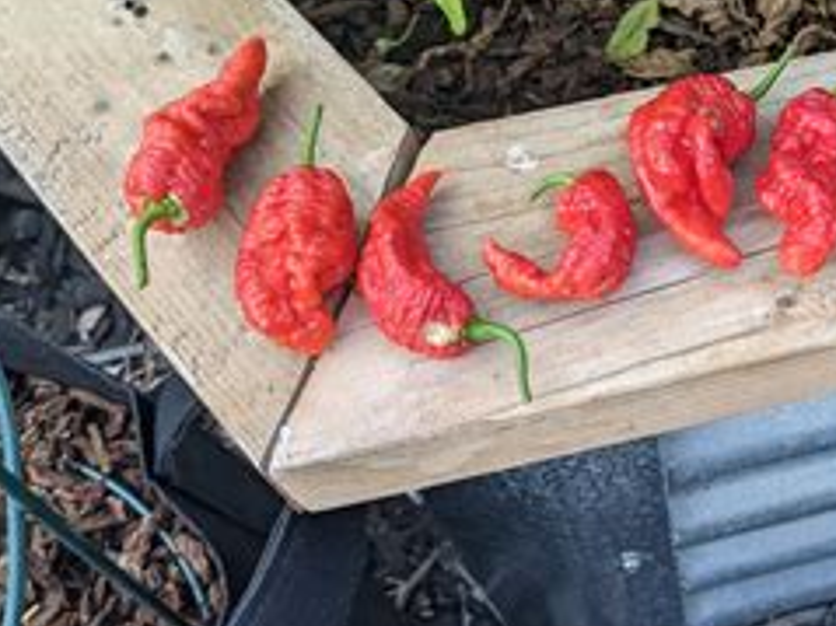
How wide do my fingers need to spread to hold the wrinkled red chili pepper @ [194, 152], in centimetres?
about 2.7 centimetres
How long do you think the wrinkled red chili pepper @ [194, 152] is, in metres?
about 0.080 metres
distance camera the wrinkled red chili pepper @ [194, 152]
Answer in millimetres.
about 764 millimetres
